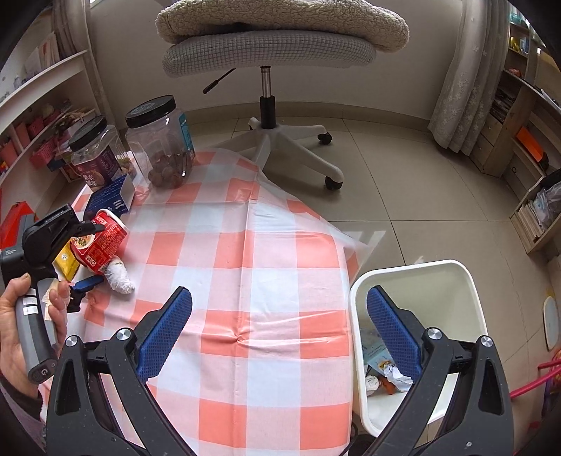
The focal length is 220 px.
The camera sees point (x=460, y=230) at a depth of 24.4 inches.
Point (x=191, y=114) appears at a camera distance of 41.6 inches.
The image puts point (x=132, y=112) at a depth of 10.6 inches.
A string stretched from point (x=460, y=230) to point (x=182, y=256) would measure 35.6 inches.
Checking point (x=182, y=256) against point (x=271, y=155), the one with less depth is point (x=182, y=256).
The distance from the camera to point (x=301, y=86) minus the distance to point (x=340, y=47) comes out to 26.7 inches.
